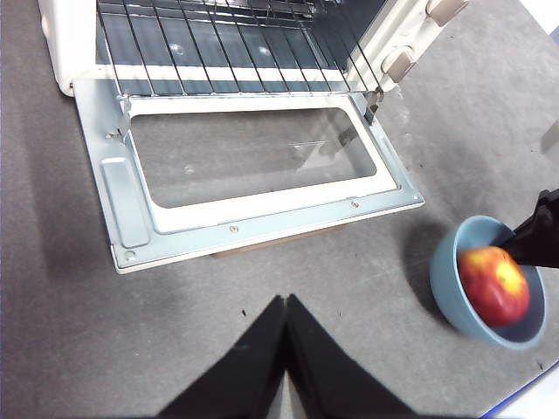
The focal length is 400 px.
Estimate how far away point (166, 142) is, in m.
0.37
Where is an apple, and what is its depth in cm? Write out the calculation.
Position in the image: (492, 278)
Opposite edges: (480, 247), (510, 323)
Apparent span = √((510 − 480)² + (323 − 247)²) = 82 px
True span ≈ 7.4 cm
Distance from the camera = focal length × true span / apparent span = 400 × 7.4 / 82 = 36.1 cm
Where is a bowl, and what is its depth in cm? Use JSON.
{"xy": [480, 230], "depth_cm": 41.6}
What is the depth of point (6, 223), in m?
0.29
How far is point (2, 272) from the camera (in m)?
0.27
